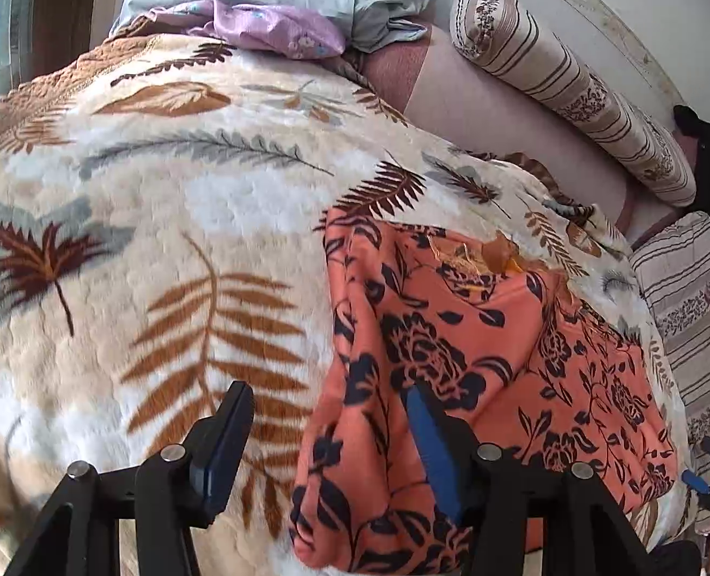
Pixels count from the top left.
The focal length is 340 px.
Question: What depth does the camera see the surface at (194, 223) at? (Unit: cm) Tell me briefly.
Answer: 21.9 centimetres or so.

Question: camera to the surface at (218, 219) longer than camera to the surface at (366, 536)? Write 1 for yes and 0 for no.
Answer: 1

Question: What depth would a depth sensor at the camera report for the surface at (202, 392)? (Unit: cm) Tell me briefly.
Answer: That's 14.7 centimetres.

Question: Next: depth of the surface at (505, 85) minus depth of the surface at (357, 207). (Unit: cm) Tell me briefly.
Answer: My estimate is 21.4 centimetres.

